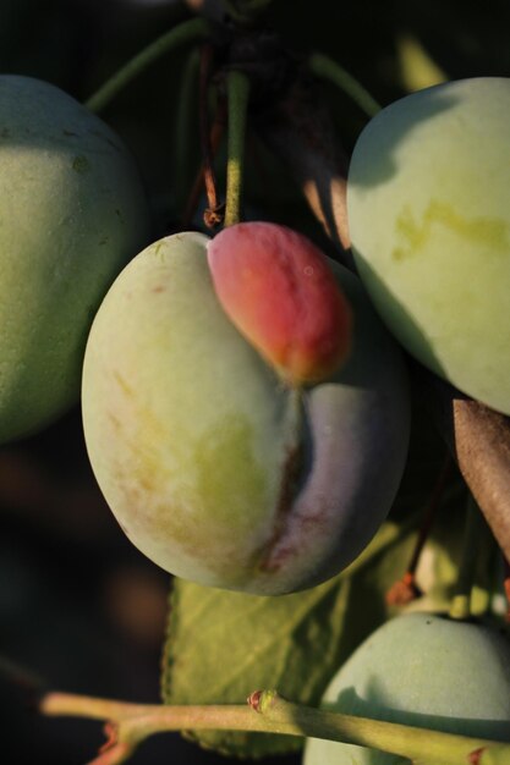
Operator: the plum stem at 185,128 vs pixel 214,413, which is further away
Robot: plum stem at 185,128
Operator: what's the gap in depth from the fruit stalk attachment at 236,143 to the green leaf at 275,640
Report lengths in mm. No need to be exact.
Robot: 36
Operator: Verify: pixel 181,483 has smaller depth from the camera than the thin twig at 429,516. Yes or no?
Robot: Yes
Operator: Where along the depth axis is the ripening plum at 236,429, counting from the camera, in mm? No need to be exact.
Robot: 188
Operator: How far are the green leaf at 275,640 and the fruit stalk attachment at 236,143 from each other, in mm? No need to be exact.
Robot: 72
